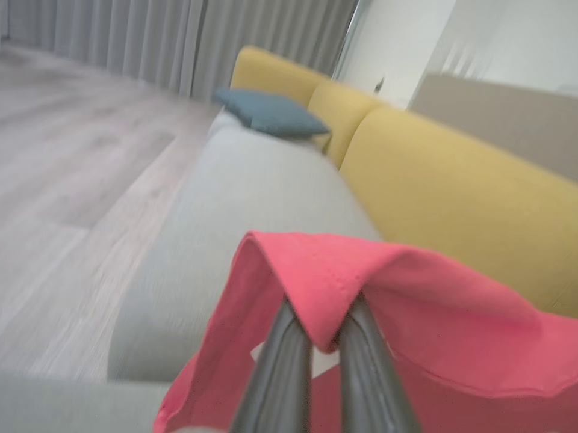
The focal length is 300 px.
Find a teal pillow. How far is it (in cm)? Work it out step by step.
Pixel: (269, 113)
Endpoints: (214, 97), (328, 130)
Span in pixels = √((328 - 214)² + (130 - 97)²) = 119 px
True span ≈ 61.7 cm
Distance = focal length · true span / span in pixels = 300 · 61.7 / 119 = 155.5 cm
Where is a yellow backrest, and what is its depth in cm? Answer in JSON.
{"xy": [459, 200], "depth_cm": 68.7}
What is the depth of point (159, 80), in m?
2.971
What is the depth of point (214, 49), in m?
2.963
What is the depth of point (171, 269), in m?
0.459
